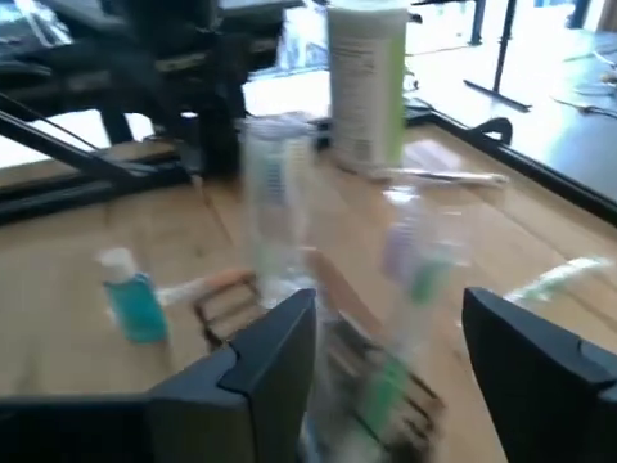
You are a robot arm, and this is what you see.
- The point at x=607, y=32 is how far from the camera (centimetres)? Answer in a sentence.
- It's 405.7 centimetres away.
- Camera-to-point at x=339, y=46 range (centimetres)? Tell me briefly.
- Somewhere near 50.5 centimetres.
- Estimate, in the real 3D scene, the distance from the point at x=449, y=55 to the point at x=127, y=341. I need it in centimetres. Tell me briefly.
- approx 420.1 centimetres
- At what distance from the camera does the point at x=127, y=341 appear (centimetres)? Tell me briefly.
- Maybe 38.6 centimetres.
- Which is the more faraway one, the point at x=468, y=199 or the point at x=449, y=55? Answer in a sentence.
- The point at x=449, y=55, it's more distant.
